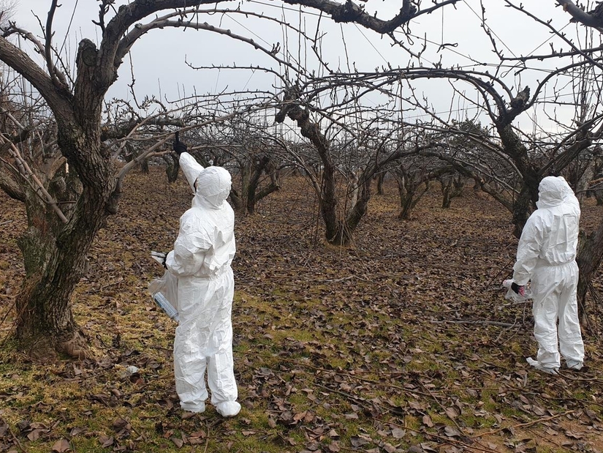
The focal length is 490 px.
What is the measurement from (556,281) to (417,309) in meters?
2.14

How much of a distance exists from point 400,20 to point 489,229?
41.7 feet

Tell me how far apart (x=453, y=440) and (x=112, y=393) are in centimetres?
268

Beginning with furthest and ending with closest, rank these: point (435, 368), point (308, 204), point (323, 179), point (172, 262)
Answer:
point (308, 204), point (323, 179), point (435, 368), point (172, 262)

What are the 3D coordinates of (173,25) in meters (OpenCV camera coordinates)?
(-0.89, -1.40, 3.52)

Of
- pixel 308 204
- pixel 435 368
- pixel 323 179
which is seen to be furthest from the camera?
pixel 308 204

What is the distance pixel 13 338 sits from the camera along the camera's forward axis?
169 inches

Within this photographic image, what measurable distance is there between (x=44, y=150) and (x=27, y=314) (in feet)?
14.3

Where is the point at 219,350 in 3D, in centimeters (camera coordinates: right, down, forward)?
(-61, 94, 368)

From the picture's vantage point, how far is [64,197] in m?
5.99

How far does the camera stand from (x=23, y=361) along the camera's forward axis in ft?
13.6

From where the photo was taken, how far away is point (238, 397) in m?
4.06

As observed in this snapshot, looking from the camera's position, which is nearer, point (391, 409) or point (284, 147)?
point (391, 409)

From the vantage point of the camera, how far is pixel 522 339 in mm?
5716

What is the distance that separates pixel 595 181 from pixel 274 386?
5277 mm

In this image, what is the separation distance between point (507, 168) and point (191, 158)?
859 centimetres

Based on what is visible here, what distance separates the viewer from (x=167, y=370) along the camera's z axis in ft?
14.4

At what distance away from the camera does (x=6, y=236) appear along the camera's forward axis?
342 inches

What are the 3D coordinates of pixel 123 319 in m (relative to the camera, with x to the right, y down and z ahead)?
(-1.97, 1.03, 5.47)

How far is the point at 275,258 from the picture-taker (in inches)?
368

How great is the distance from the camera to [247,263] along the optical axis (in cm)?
883

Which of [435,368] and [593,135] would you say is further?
[435,368]

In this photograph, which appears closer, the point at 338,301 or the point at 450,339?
the point at 450,339
